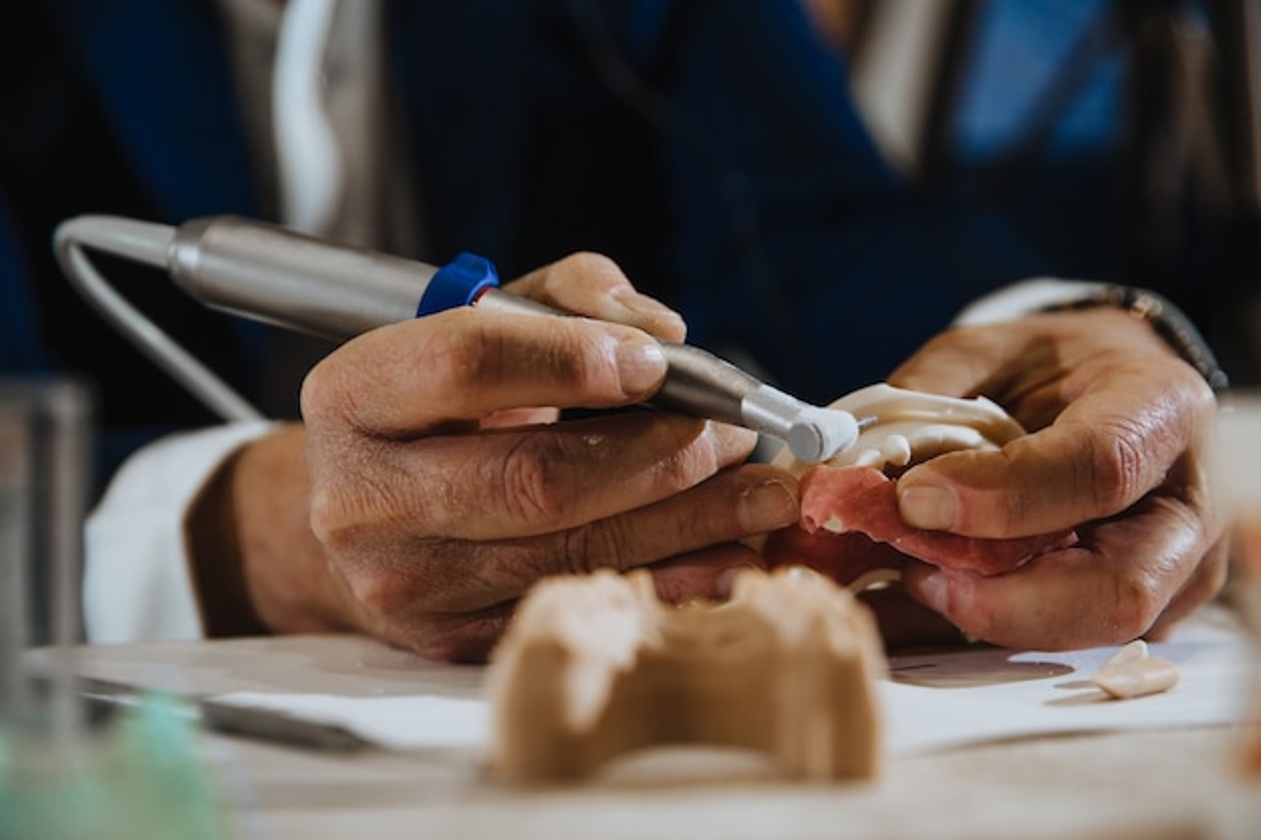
The physical length of the dental plaster cast at (685, 677) comes to roughly 6.5 centimetres.
Along the camera's viewing axis, the blue rubber grip on handpiece at (458, 285) is 47.8 centimetres out.
Of the dental plaster cast at (685, 677) and the wristwatch at (1159, 323), the lower depth value goes to the dental plaster cast.
Measured in 3D, the distance from the blue rubber grip on handpiece at (458, 285) to the dental plaster cast at (685, 677) is 12.7 centimetres.
